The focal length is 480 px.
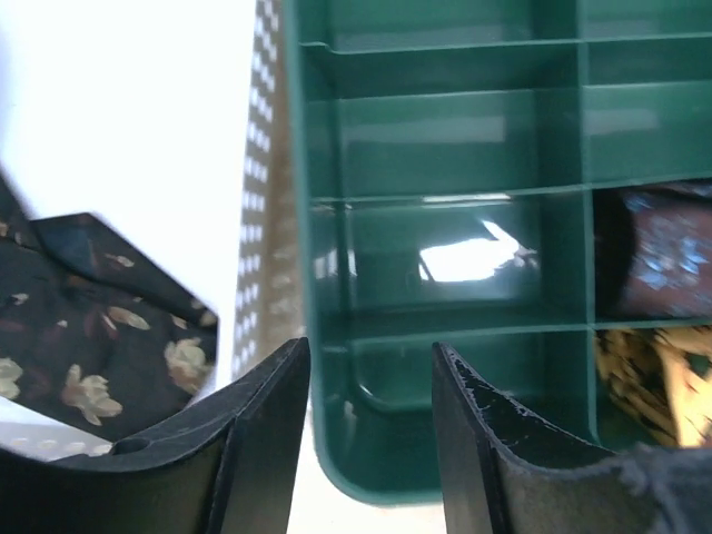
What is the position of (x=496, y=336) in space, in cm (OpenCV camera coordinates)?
(8.0, 3.9, 26.6)

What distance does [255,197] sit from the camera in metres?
0.196

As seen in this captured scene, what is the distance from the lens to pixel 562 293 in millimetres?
226

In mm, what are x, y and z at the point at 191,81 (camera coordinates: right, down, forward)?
(-88, -100, 266)

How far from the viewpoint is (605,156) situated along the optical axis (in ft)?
0.834

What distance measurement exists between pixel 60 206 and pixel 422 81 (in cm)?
20.9

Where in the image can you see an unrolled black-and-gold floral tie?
(49, 310)

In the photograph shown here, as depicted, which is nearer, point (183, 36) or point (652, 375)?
point (652, 375)

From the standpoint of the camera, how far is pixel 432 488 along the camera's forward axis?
0.192 meters

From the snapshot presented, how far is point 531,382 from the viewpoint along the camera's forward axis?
0.265 meters

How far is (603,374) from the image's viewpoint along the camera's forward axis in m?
0.243

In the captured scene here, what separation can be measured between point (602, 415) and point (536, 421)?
0.186m

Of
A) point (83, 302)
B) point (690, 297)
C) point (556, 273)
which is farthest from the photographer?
point (83, 302)

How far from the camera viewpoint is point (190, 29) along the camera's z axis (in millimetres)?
263

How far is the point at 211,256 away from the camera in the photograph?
272 millimetres

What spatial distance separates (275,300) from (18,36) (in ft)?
0.651

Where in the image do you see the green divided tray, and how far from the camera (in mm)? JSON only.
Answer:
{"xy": [450, 144], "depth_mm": 258}

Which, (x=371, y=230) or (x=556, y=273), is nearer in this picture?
(x=556, y=273)

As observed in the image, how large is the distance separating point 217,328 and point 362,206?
0.336ft
